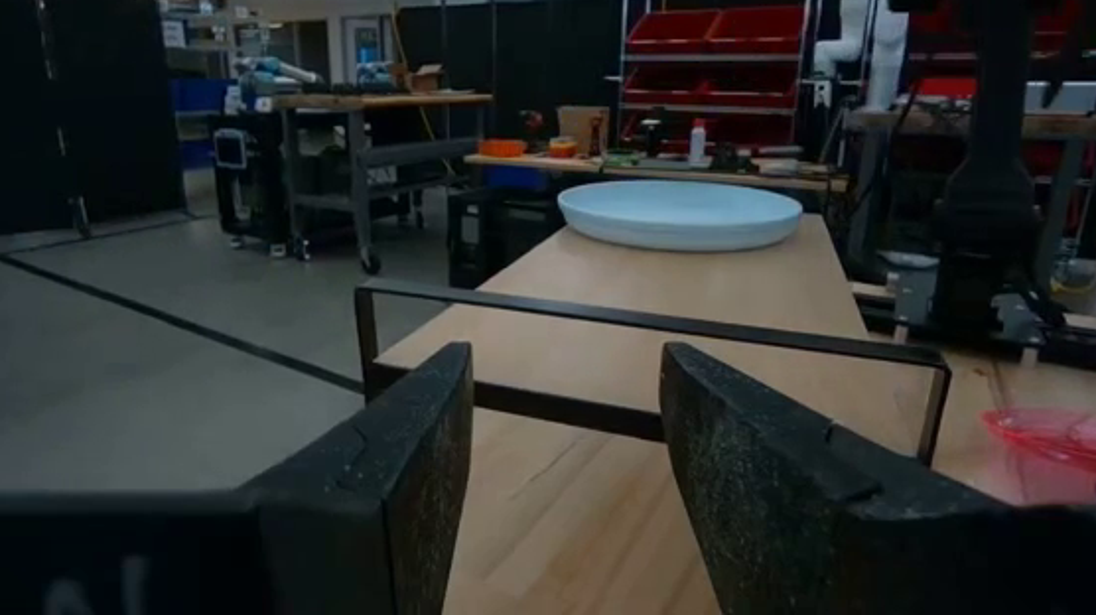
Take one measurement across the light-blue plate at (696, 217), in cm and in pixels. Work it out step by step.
Real size ≈ 16.7 cm
Edge pixels: (566, 216), (799, 216)
Apparent size = 799 − 566 = 233 px
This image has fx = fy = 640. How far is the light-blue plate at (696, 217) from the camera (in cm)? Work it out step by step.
Distance from the camera = focal length × real size / apparent size = 640 × 16.7 / 233 = 45.9 cm
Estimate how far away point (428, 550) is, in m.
0.074
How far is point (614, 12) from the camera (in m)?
3.987
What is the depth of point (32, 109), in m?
4.385
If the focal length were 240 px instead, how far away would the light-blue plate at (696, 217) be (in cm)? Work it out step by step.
Distance from the camera = focal length × real size / apparent size = 240 × 16.7 / 233 = 17.2 cm
